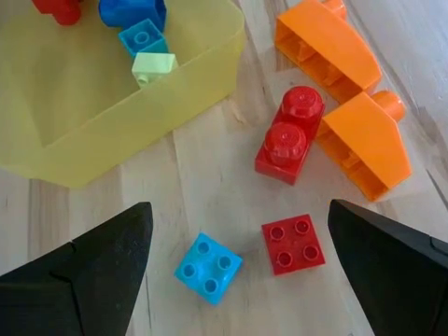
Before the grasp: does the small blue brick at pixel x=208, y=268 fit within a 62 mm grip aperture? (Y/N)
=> Y.
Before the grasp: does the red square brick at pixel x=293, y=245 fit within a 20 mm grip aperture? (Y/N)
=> N.
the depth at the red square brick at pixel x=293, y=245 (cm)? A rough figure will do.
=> I'd estimate 19 cm.
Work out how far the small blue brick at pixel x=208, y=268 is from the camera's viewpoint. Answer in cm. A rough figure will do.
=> It's roughly 19 cm from the lens.
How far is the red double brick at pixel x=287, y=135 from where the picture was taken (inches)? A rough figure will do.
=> Approximately 8 in.
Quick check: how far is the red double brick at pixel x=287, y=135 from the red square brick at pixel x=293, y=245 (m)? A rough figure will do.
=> About 0.07 m.
